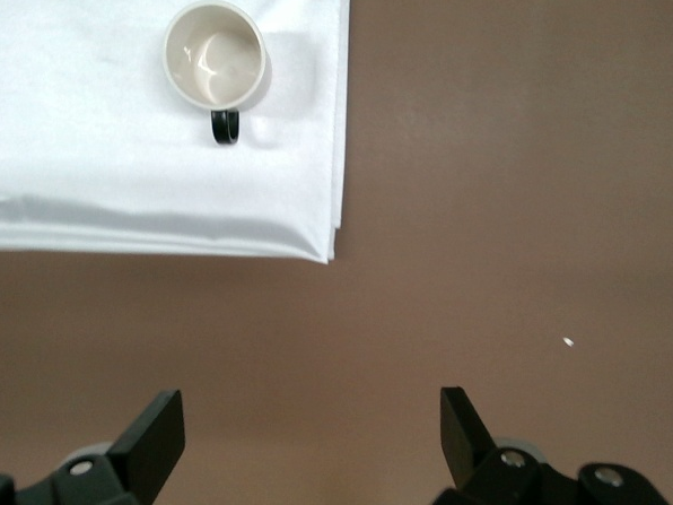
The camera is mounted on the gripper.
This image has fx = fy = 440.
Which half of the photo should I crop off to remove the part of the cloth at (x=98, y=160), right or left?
left
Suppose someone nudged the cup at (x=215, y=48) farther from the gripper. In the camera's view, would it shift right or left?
left
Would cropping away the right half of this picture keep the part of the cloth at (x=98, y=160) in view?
yes
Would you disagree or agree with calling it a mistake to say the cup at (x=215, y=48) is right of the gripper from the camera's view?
agree
